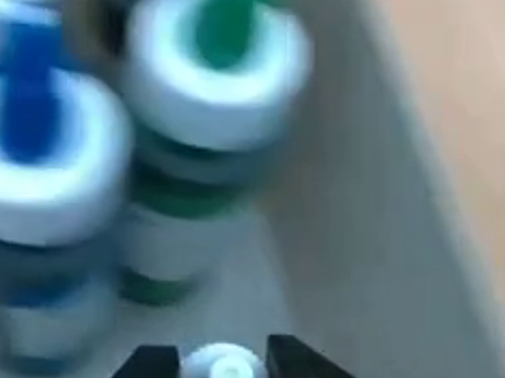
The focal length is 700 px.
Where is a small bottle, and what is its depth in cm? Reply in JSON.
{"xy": [219, 68], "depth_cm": 11.5}
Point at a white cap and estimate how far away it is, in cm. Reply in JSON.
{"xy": [223, 370], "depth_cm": 9.7}
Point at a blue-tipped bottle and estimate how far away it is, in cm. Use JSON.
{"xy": [26, 132], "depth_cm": 10.4}
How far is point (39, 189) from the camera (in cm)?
10.8
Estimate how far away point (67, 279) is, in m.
0.133
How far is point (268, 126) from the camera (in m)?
0.127
